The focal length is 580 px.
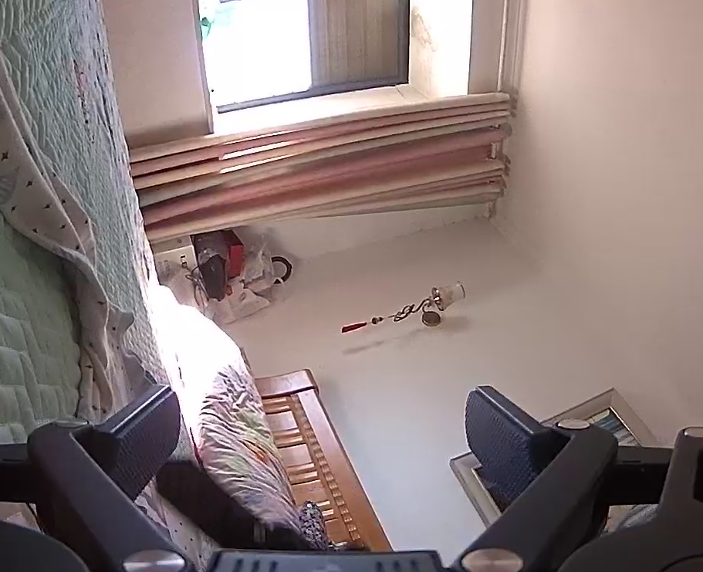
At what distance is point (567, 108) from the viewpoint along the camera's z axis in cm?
263.5

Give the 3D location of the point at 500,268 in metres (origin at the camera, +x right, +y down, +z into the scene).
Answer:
(0.845, -0.096, 3.205)

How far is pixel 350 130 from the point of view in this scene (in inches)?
110.93

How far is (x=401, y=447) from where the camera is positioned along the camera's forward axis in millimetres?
2346

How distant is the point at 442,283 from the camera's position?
3.115 meters

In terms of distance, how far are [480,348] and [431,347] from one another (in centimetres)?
24.0

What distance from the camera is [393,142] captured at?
2.965 m

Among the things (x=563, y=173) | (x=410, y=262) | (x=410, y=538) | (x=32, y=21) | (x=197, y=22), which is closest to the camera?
(x=32, y=21)

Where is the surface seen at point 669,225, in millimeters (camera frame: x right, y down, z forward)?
(1336, -238, 2152)

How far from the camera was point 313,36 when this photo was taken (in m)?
3.230

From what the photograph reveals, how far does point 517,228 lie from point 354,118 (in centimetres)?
120.8

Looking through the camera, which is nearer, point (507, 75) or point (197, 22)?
point (197, 22)

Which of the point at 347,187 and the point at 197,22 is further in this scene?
the point at 347,187

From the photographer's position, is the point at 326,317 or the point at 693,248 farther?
the point at 326,317

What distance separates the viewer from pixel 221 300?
2817mm

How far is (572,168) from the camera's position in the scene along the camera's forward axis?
2708 millimetres

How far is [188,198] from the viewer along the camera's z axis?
2670 millimetres

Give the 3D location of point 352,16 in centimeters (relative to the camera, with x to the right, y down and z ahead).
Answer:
(1.7, -164.6, 327.2)

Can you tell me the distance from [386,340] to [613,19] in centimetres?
184.9

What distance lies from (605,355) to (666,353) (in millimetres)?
409

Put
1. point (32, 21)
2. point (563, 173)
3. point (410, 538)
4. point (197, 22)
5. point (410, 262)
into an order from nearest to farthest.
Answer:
1. point (32, 21)
2. point (410, 538)
3. point (197, 22)
4. point (563, 173)
5. point (410, 262)

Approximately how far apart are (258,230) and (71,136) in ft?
8.574

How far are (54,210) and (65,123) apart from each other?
7.07 inches
